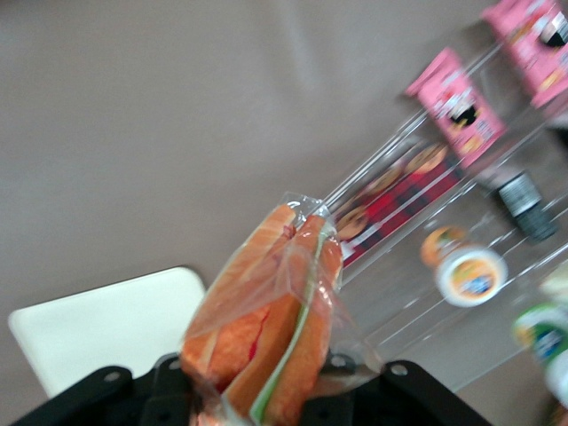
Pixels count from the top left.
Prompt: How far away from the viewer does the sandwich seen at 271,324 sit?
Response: 108 mm

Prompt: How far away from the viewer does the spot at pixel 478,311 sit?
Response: 511 mm

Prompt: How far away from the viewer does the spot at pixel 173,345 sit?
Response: 588 mm

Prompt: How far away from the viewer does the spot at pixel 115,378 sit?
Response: 102 mm

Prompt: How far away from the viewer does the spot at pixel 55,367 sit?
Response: 632 mm

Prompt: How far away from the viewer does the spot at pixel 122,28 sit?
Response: 462 mm

